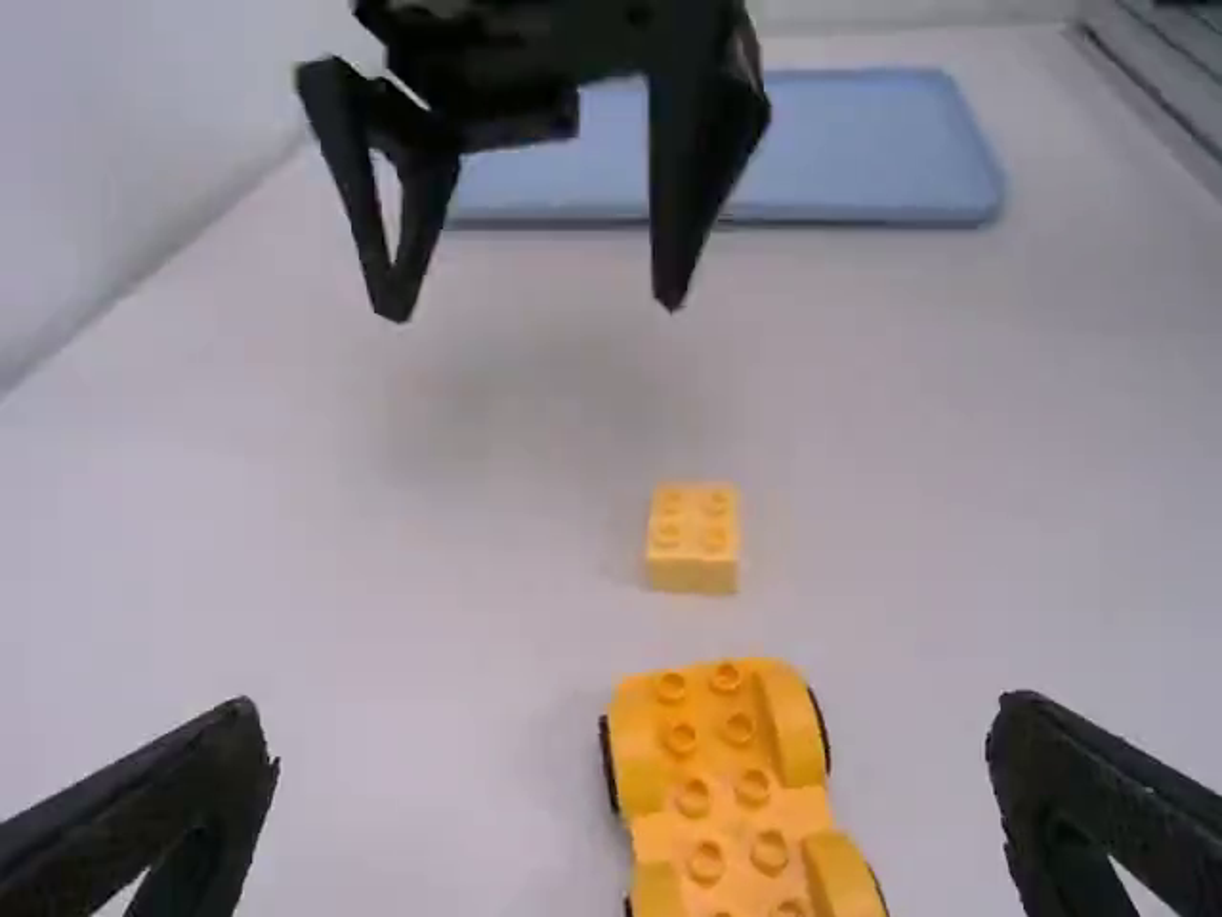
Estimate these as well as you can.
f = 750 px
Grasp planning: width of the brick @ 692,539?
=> 1.3in
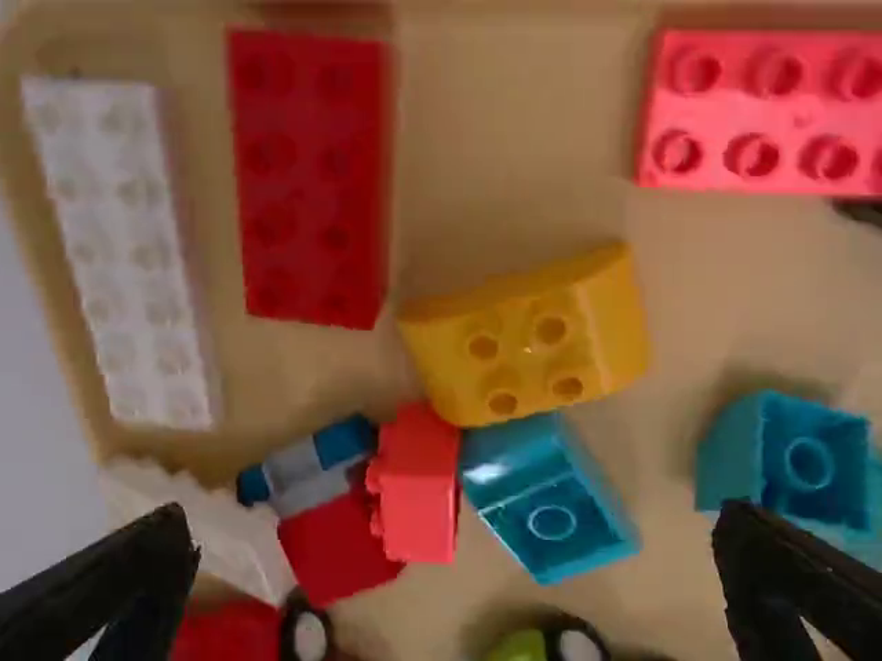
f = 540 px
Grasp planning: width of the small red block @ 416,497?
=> 1.0in
